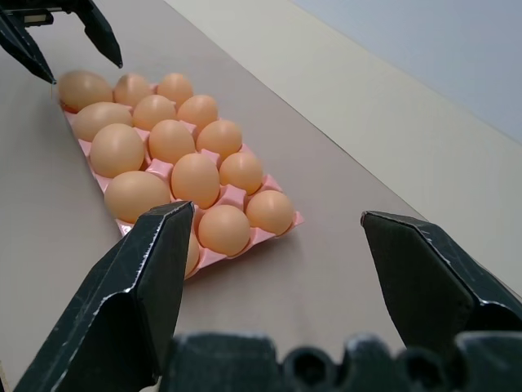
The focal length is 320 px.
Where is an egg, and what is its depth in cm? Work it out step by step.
Location: (223, 229)
Edges: (200, 222), (249, 236)
Apparent size = sqrt((249 - 200)**2 + (236 - 222)**2) = 51 px
Real size ~ 3.8 cm
Distance = focal length * real size / apparent size = 320 * 3.8 / 51 = 23.8 cm
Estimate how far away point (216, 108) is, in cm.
35.3
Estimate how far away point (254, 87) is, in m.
0.485
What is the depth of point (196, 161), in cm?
26.7
